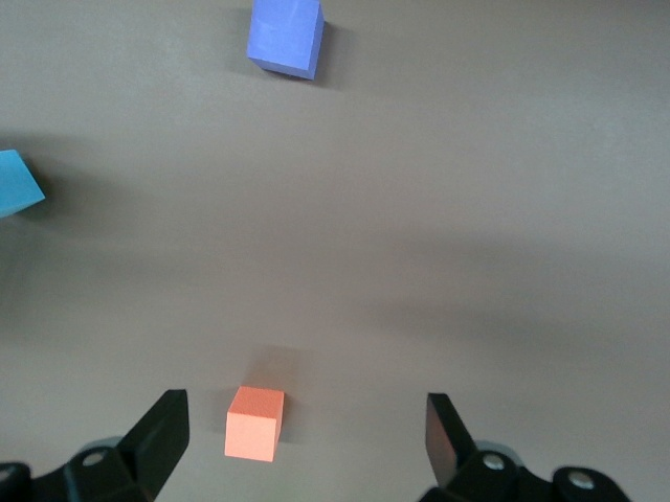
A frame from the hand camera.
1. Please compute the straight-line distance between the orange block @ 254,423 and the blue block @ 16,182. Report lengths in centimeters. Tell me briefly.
A string stretched from the orange block @ 254,423 to the blue block @ 16,182 would measure 38.2 centimeters.
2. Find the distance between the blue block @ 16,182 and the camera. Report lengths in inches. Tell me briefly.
The distance between the lens and the blue block @ 16,182 is 17.3 inches.
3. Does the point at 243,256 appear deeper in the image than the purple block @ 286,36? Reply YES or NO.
YES
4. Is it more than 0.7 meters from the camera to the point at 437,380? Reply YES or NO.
NO
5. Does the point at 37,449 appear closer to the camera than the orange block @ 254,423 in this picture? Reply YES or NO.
NO
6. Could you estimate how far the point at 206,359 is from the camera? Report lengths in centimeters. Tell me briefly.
Looking through the camera, the point at 206,359 is about 53.0 centimeters away.
